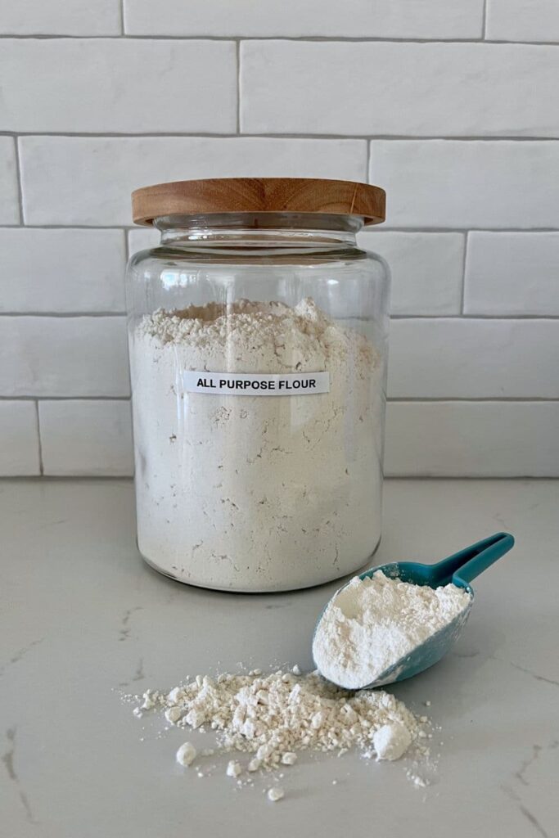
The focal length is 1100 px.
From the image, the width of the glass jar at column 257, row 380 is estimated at 158 mm.
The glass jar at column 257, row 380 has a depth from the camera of 672 mm.
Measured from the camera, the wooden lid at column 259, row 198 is 637 mm away.
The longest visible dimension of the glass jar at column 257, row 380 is 260 mm.
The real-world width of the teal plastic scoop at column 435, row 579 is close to 60 mm.
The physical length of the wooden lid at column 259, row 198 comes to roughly 149 mm.
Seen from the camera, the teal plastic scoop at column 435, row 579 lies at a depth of 700 mm.
